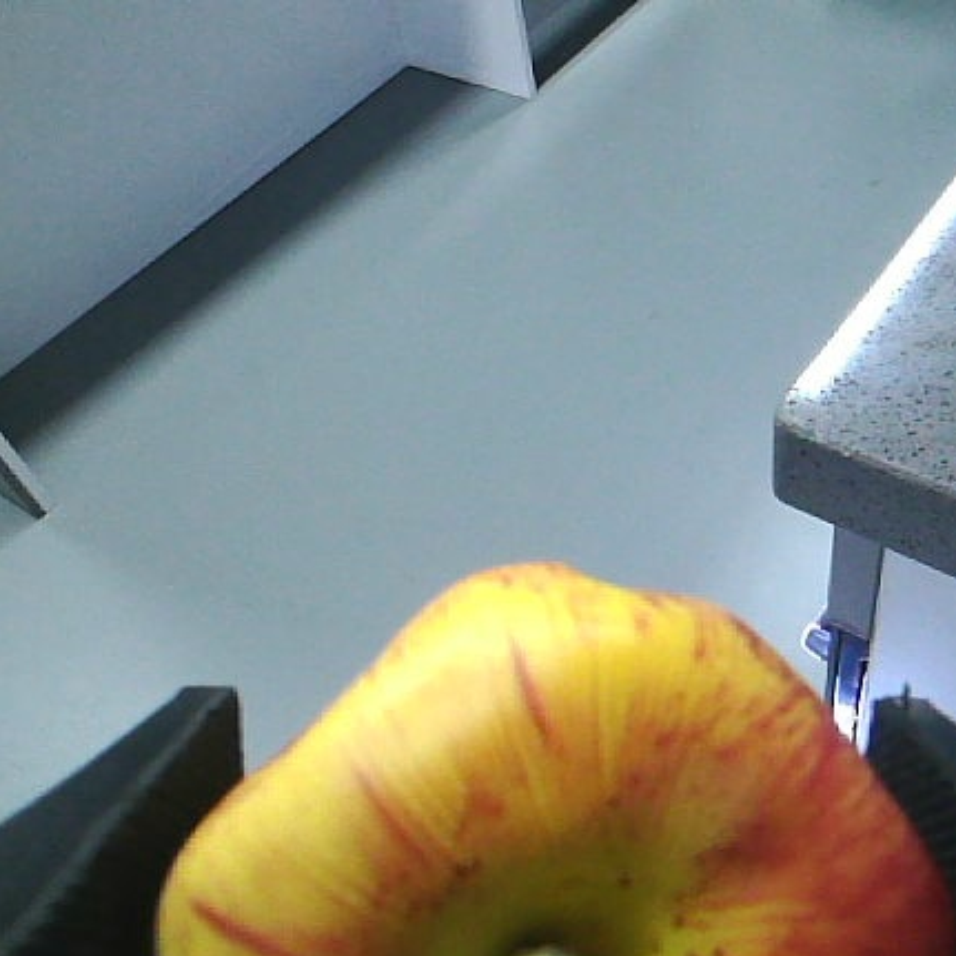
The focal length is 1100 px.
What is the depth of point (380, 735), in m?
0.086
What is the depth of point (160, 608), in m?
1.410
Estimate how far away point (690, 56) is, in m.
2.068
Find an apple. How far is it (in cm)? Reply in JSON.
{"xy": [564, 832], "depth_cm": 8.5}
